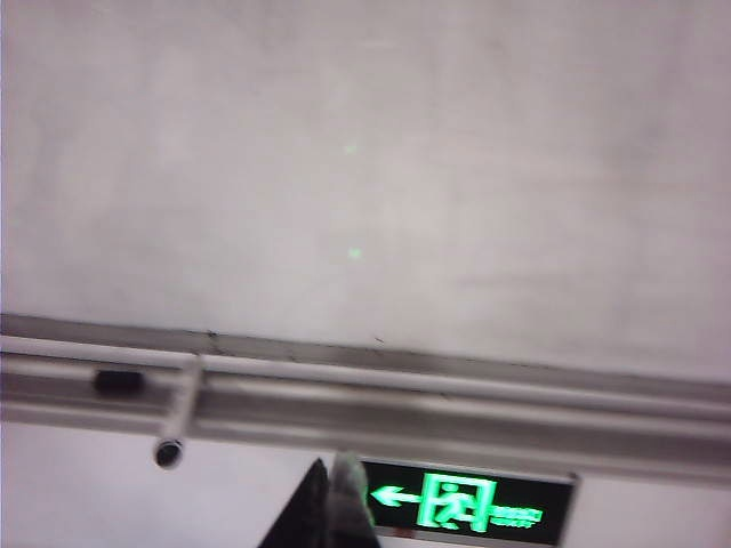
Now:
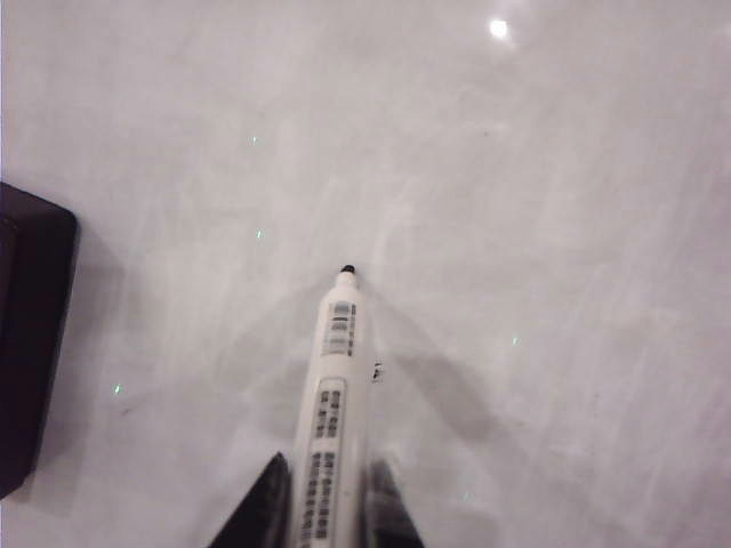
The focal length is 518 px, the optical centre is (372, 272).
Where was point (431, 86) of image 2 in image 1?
out of view
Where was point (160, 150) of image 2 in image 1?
out of view
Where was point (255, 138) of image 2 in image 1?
out of view
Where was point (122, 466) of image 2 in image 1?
out of view
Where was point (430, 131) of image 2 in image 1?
out of view
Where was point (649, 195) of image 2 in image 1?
out of view
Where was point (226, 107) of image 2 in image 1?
out of view
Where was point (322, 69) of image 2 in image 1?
out of view
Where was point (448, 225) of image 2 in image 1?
out of view
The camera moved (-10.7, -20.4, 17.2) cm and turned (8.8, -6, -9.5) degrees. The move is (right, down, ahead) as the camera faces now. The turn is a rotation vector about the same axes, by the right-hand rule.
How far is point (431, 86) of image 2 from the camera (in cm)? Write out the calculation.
In image 1: out of view, so can't triangulate
Depth by eye ≈ 15.6 cm
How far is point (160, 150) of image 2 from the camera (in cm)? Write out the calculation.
In image 1: out of view, so can't triangulate
Depth by eye ≈ 17.6 cm
